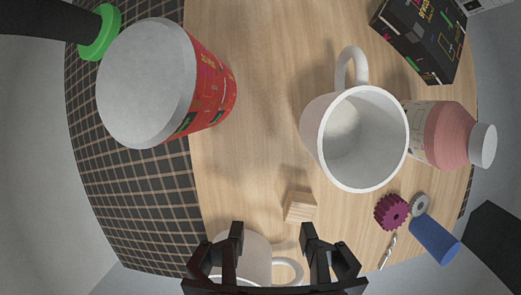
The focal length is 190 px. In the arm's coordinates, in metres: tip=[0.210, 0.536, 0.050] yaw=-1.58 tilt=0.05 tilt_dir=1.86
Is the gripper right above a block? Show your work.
Block: pixel (298, 207)
Going straight down, the gripper lands at: (272, 194)
Error right in the image ≈ 0.026 m
Error up in the image ≈ 0.000 m
Image right, in the arm's axes = (cos(yaw), sin(yaw)) = (cos(-1.58), sin(-1.58)) = (-0.009, -1.000)
Image up, in the arm's axes = (-sin(yaw), cos(yaw)) = (1.000, -0.009)
Move = error right · image right + error up · image up = 0.026 · (-0.009, -1.000) + 0.000 · (1.000, -0.009) = (0.000, -0.026) m
Goal = tip + move = (0.210, 0.536) + (0.000, -0.026) = (0.210, 0.510) m
Length of the move = √(0.000² + (-0.026)²) = 0.026 m
Lined up (within 0.02 m)? 0.026 ≥ 0.02, so no
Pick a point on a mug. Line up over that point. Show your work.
Mug: pixel (257, 262)
Going straight down, the gripper lands at: (272, 194)
Error right in the image ≈ -0.012 m
Error up in the image ≈ -0.057 m
Image right, in the arm's axes = (cos(yaw), sin(yaw)) = (cos(-1.58), sin(-1.58)) = (-0.009, -1.000)
Image up, in the arm's axes = (-sin(yaw), cos(yaw)) = (1.000, -0.009)
Move = error right · image right + error up · image up = -0.012 · (-0.009, -1.000) + (-0.057) · (1.000, -0.009) = (-0.057, 0.013) m
Goal = tip + move = (0.210, 0.536) + (-0.057, 0.013) = (0.153, 0.549) m
Length of the move = √((-0.057)² + 0.013²) = 0.058 m
Lined up already (within 0.02 m)? 0.058 ≥ 0.02, so no
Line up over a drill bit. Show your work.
Drill bit: pixel (387, 252)
Going straight down, the gripper lands at: (272, 194)
Error right in the image ≈ 0.185 m
Error up in the image ≈ -0.103 m
Image right, in the arm's axes = (cos(yaw), sin(yaw)) = (cos(-1.58), sin(-1.58)) = (-0.009, -1.000)
Image up, in the arm's axes = (-sin(yaw), cos(yaw)) = (1.000, -0.009)
Move = error right · image right + error up · image up = 0.185 · (-0.009, -1.000) + (-0.103) · (1.000, -0.009) = (-0.105, -0.184) m
Goal = tip + move = (0.210, 0.536) + (-0.105, -0.184) = (0.105, 0.352) m
Length of the move = √((-0.105)² + (-0.184)²) = 0.212 m
Lined up already (within 0.02 m)? 0.212 ≥ 0.02, so no
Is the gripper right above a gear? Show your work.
Gear: pixel (389, 210)
Going straight down, the gripper lands at: (272, 194)
Error right in the image ≈ 0.139 m
Error up in the image ≈ -0.012 m
Image right, in the arm's axes = (cos(yaw), sin(yaw)) = (cos(-1.58), sin(-1.58)) = (-0.009, -1.000)
Image up, in the arm's axes = (-sin(yaw), cos(yaw)) = (1.000, -0.009)
Move = error right · image right + error up · image up = 0.139 · (-0.009, -1.000) + (-0.012) · (1.000, -0.009) = (-0.013, -0.139) m
Goal = tip + move = (0.210, 0.536) + (-0.013, -0.139) = (0.197, 0.397) m
Length of the move = √((-0.013)² + (-0.139)²) = 0.140 m
Lined up (within 0.02 m)? 0.140 ≥ 0.02, so no
